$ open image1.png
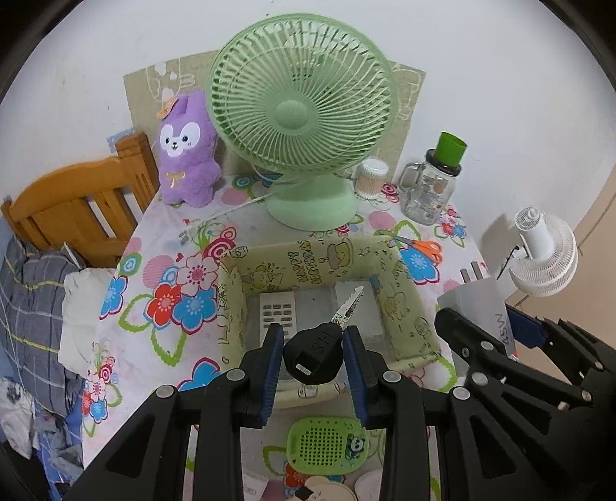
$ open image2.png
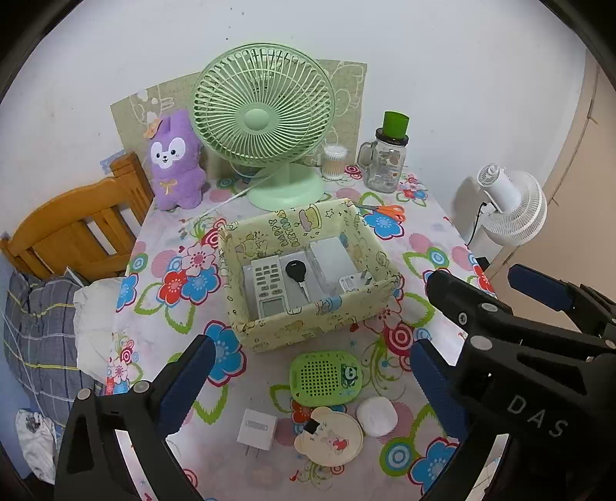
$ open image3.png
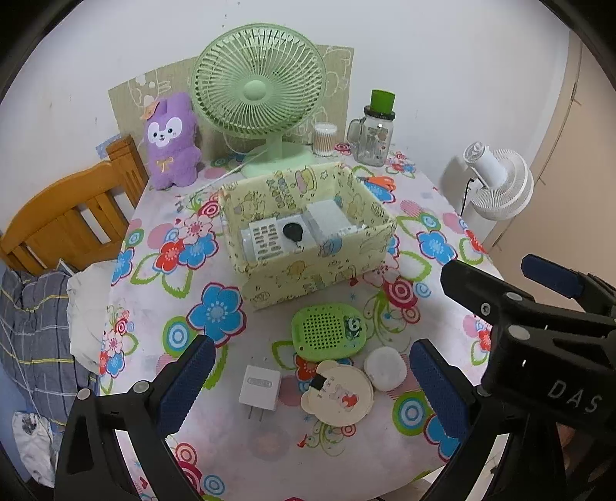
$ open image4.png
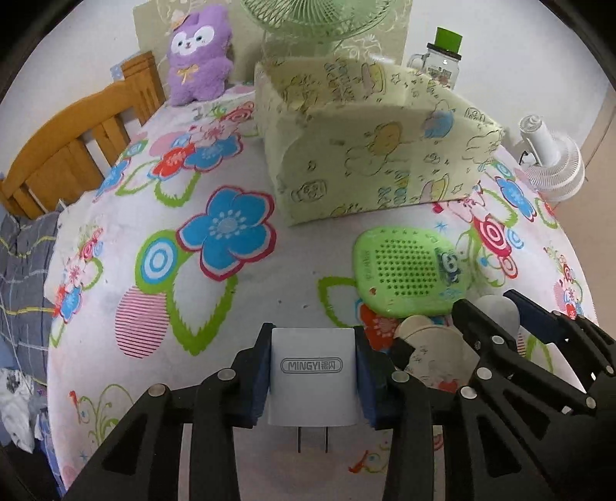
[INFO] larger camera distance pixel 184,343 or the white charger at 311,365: pixel 184,343
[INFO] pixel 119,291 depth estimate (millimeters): 150
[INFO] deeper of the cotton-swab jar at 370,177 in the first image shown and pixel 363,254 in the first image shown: cotton-swab jar at 370,177 in the first image shown
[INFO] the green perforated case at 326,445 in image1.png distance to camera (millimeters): 210
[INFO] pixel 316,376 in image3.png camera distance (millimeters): 248
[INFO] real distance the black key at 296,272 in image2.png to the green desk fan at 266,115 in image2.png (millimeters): 237
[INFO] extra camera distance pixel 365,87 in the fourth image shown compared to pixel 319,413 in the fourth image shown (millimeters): 124
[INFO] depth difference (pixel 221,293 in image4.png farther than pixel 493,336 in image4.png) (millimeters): 69
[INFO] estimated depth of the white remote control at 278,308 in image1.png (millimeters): 282
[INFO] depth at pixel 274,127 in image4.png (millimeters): 112
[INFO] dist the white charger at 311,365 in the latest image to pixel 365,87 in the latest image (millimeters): 281
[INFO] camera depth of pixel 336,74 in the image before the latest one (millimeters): 428
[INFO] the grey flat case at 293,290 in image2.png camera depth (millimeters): 352
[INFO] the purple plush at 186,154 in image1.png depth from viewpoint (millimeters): 334
